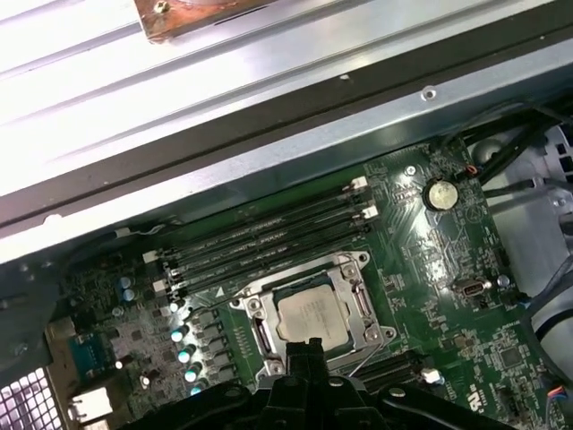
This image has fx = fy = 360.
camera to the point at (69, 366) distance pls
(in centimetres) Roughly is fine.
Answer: 23
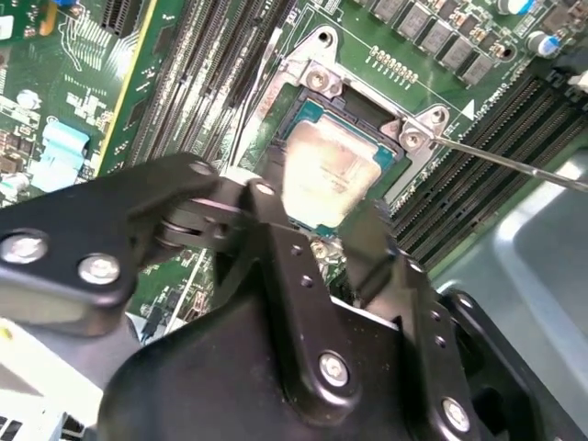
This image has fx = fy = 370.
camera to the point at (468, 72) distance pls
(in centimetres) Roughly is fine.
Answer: 13
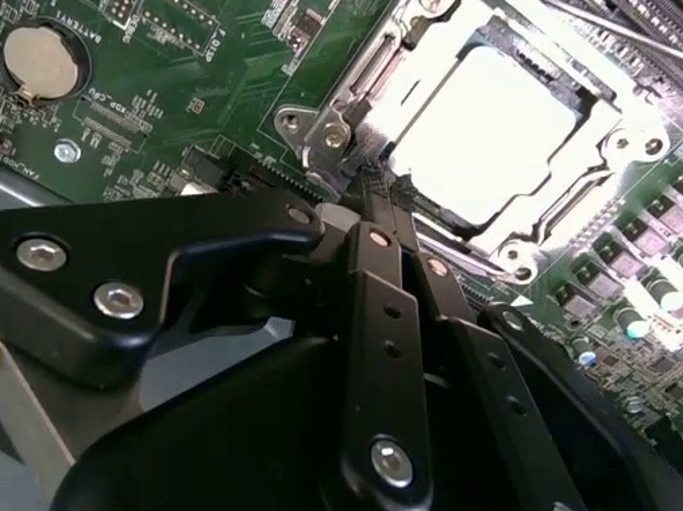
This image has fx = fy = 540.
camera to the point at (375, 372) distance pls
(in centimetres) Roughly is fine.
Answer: 8
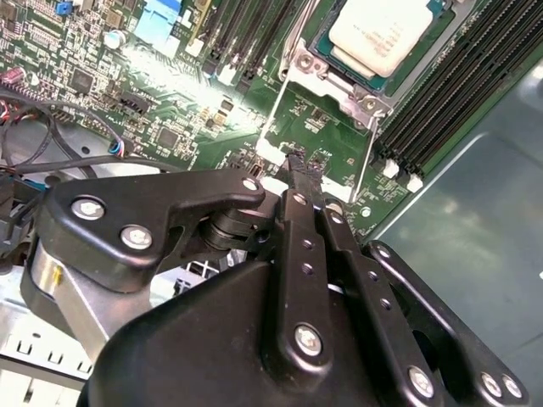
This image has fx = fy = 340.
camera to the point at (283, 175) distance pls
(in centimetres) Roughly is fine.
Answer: 16
